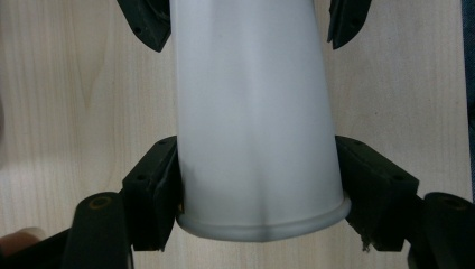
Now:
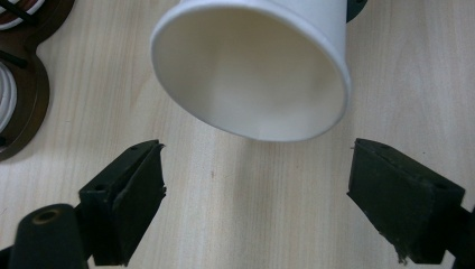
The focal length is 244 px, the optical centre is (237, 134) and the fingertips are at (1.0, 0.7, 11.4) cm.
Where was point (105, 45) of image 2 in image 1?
[44, 45]
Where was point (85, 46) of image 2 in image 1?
[22, 49]
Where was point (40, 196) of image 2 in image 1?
[18, 210]
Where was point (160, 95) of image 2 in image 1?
[113, 92]
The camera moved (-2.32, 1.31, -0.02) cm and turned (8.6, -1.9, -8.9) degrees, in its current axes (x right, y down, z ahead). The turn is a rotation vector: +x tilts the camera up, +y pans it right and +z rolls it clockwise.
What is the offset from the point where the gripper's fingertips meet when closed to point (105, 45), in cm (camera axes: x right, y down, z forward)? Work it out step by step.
Match in image 1: (44, 45)
Lens distortion: small
With the camera's turn undone = (44, 45) rotated by (-8.6, 1.9, 8.9) degrees = (78, 60)
Parallax in x = 78 - 105 = -27 px
Pixels from centre = 78 - 237 = -159 px
Depth = (focal length * move right - pixels from centre * move ahead) / parallax = (244 * (-2.32) - (-159) * (-0.02)) / (-27) = (-566.08 - 3.18) / (-27) = -569.26 / (-27) = 21.1 cm
Right of the camera = (x - centre x) * depth / focal length = (105 - 237) * 21.1 / 244 = -11.4 cm
Down from the camera = (y - centre y) * depth / focal length = (45 - 134) * 21.1 / 244 = -7.7 cm
From the fingertips = (right, down, depth) - fingertips = (-11.4, -7.7, 21.1) - (1.0, 0.7, 11.4) = (-12.4, -8.4, 9.7) cm
Would closing now pinch that exact spot? no
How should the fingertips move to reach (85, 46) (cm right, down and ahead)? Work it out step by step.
Match in image 1: (22, 49)
Lens distortion: small
With the camera's turn undone = (22, 49) rotated by (-8.6, 1.9, 8.9) degrees = (57, 61)
Parallax in x = 57 - 85 = -28 px
Pixels from centre = 57 - 237 = -180 px
Depth = (focal length * move right - pixels from centre * move ahead) / parallax = (244 * (-2.32) - (-180) * (-0.02)) / (-28) = (-566.08 - 3.6) / (-28) = -569.68 / (-28) = 20.3 cm
Right of the camera ~ -12.8 cm
Down from the camera ~ -7.5 cm
From the fingertips = (right, down, depth) - fingertips = (-12.8, -7.5, 20.3) - (1.0, 0.7, 11.4) = (-13.8, -8.2, 8.9) cm
Would closing now pinch that exact spot? no
